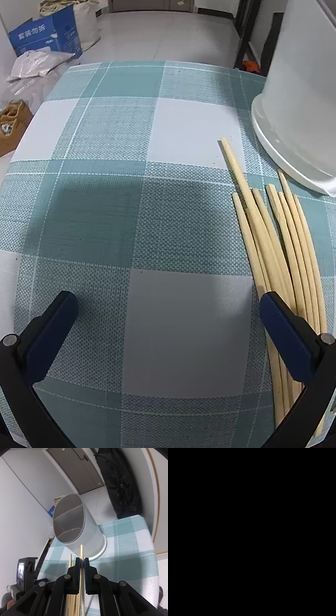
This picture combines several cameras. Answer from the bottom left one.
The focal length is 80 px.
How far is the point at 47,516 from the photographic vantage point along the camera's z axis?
1.35m

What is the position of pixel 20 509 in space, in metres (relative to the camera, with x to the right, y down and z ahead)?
(-0.929, -0.350, 0.907)

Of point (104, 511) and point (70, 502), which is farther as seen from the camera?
point (104, 511)

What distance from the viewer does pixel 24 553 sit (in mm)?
875

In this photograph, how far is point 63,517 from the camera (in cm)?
22.4

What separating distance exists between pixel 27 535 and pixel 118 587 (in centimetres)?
124.3

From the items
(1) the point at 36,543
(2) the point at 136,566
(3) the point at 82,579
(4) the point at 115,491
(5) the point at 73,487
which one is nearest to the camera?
(3) the point at 82,579

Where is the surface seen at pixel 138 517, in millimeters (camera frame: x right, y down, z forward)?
(204, -59, 255)

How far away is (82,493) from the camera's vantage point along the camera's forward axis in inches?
96.28

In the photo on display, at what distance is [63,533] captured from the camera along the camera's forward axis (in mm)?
213

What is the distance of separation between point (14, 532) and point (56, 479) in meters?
1.68

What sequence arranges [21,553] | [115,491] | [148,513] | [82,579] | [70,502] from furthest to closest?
[21,553] > [115,491] > [148,513] > [70,502] > [82,579]

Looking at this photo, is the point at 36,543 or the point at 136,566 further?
the point at 36,543

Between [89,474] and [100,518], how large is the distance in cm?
166.7

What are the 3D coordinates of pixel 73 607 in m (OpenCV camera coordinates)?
(-0.027, 0.200, 0.150)

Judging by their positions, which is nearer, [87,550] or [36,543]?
[87,550]

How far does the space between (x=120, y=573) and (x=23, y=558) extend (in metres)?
0.25

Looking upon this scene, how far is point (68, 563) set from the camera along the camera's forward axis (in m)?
0.28

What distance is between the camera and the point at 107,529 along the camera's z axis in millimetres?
300

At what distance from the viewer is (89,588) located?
63 millimetres

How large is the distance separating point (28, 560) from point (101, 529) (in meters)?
0.27

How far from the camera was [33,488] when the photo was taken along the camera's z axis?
1.14 meters

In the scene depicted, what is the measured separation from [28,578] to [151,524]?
43.8 cm
